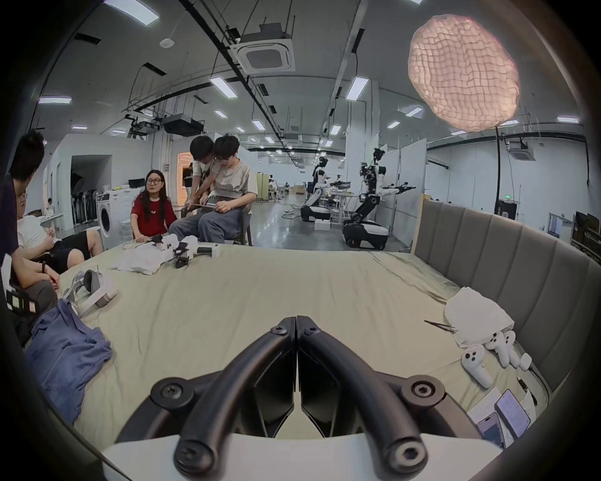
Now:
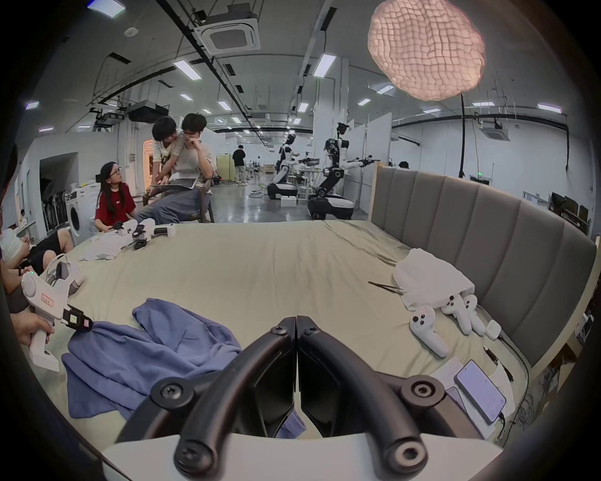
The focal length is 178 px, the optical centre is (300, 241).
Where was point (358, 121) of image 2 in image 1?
[391, 145]
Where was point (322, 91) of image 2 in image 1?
[354, 114]
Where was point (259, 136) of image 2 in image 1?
[290, 156]
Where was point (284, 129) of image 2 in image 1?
[315, 151]
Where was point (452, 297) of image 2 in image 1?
[495, 334]
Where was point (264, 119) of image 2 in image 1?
[296, 140]
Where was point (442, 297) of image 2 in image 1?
[487, 334]
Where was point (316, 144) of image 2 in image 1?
[349, 167]
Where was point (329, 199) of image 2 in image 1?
[364, 226]
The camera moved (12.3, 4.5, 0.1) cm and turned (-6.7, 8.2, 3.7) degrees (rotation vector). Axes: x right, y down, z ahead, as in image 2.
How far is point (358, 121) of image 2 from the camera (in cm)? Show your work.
In image 1: (391, 145)
Lens distortion: too large to triangulate
Depth by eye ≈ 584.0 cm
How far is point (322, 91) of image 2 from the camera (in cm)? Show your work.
In image 1: (354, 114)
Lens distortion: too large to triangulate
Depth by eye ≈ 452.9 cm
